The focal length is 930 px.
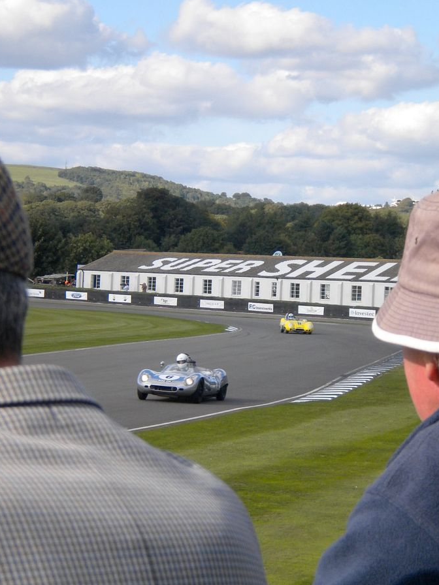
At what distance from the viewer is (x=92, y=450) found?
66.5 inches

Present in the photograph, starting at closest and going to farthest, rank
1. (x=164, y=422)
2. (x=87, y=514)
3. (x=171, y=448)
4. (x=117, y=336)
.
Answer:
(x=87, y=514), (x=171, y=448), (x=164, y=422), (x=117, y=336)

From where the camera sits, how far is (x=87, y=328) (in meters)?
53.2

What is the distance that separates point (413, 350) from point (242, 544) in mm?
1025

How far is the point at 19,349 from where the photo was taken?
6.20 feet

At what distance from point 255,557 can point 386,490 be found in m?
0.46

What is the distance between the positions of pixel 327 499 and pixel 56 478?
11322mm

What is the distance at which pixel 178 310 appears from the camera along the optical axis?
250 feet

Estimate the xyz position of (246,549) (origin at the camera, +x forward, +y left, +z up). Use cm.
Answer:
(174, -5, -48)

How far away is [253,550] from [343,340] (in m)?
49.8

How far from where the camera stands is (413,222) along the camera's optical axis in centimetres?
262

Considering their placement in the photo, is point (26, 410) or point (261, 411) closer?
point (26, 410)

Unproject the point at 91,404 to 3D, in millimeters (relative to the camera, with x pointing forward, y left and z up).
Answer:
(1797, 248, -216)

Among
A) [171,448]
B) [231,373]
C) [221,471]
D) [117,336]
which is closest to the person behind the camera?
[221,471]

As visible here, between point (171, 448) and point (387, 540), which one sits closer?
point (387, 540)

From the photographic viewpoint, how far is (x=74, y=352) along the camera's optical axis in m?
38.0

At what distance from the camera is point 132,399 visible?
2460 cm

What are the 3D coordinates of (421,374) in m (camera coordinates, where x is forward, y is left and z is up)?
(2.56, -0.56, -0.23)

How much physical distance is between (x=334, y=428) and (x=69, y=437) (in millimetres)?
18711

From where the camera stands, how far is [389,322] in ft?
8.59

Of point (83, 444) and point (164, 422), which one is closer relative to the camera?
point (83, 444)

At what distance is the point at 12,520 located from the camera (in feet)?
4.72

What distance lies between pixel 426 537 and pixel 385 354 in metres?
42.9
